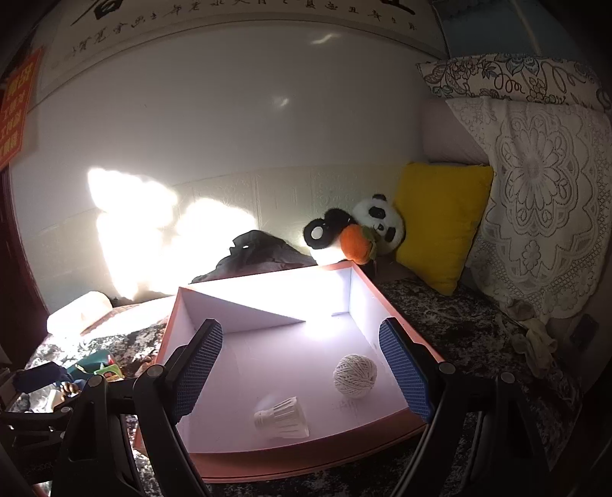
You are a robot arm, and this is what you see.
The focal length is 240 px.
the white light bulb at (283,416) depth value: 24.0 cm
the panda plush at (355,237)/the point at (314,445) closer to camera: The point at (314,445)
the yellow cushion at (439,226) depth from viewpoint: 53.7 cm
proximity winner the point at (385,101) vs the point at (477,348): The point at (477,348)
